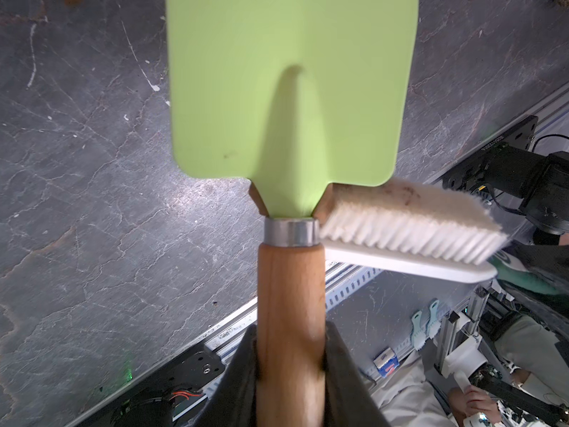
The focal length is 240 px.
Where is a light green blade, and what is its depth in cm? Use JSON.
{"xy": [290, 74], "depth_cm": 6.9}
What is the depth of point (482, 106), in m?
0.331
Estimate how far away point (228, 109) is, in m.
0.068
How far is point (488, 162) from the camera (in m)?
0.374
